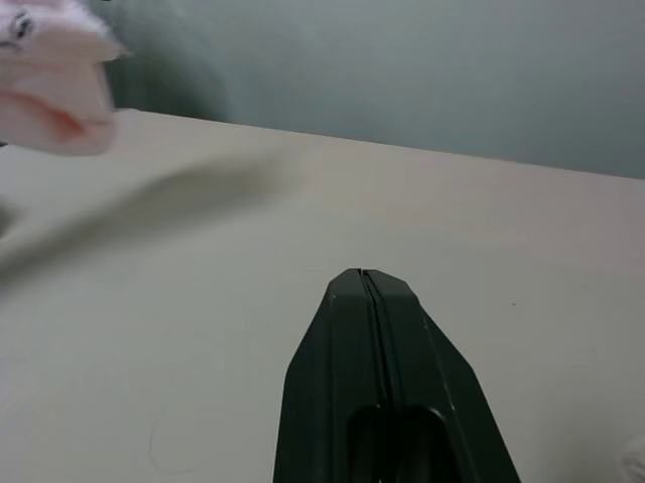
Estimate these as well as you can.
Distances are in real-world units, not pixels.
Euclidean point (280, 73)–point (288, 64)	1.0 inches.
depth of point (288, 64)	31.4 inches.
viewer distance to point (395, 336)	2.6 inches.
depth order point (280, 73) vs point (334, 328) - farther	Point (280, 73).
distance from camera to point (382, 295)	3.0 inches.
point (392, 323) camera range	2.7 inches.
point (385, 393) observed depth	2.4 inches.
Euclidean distance point (334, 328) to point (385, 393)	0.5 inches.
